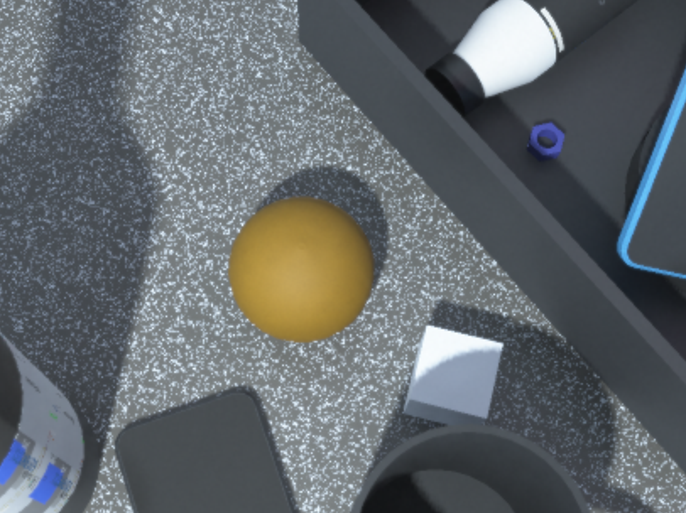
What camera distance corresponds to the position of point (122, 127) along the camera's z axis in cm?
57.3

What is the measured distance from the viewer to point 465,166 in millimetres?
512

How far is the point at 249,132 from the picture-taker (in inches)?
22.61

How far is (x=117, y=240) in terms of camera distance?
1.817 feet

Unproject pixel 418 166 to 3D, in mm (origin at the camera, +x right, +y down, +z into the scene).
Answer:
(37, -45, 563)

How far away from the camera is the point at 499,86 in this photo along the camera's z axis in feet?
1.82

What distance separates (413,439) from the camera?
41.7 cm

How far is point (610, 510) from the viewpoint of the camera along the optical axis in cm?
52.1

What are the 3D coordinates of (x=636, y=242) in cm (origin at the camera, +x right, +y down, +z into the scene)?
(13.1, -0.6, 50.5)

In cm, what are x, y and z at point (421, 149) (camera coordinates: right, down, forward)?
(3.8, -5.1, 54.4)

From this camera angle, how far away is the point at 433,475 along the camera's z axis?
519 mm

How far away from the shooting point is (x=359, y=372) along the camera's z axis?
537mm
